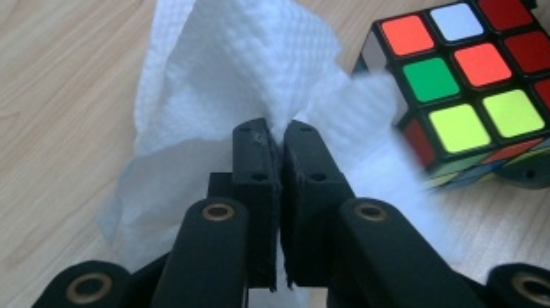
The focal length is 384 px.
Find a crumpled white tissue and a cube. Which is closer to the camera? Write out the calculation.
Crumpled white tissue: at (251, 60), depth: about 9.1 cm
Cube: at (480, 78), depth: about 12.5 cm
Comparison: 9.1 < 12.5
Closer: crumpled white tissue
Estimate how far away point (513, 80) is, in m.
0.124
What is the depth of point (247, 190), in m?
0.070
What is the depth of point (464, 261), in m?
0.154
